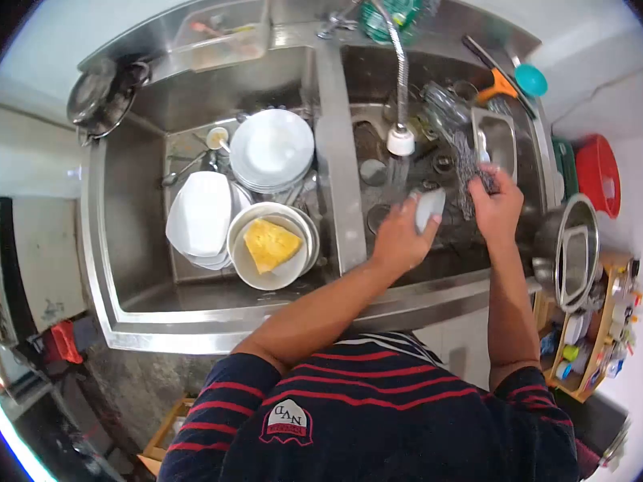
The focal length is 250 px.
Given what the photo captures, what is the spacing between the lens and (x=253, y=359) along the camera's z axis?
12.17 inches

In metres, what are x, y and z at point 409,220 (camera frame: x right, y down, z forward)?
(0.145, -0.034, 0.389)

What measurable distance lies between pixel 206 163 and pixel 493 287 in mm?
780

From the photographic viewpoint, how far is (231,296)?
67.7cm

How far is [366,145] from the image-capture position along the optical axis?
2.119 feet

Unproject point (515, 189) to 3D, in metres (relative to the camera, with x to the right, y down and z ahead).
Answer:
(0.278, -0.077, 0.270)

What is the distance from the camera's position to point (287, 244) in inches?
19.28

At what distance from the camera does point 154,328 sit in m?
0.374

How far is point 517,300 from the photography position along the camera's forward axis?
28.1 centimetres

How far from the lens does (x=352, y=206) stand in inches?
16.16

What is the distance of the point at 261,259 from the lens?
495 mm

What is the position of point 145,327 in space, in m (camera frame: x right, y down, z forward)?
(-0.344, 0.164, 0.367)

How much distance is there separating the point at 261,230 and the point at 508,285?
1.498ft

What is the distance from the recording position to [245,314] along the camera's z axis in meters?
0.425
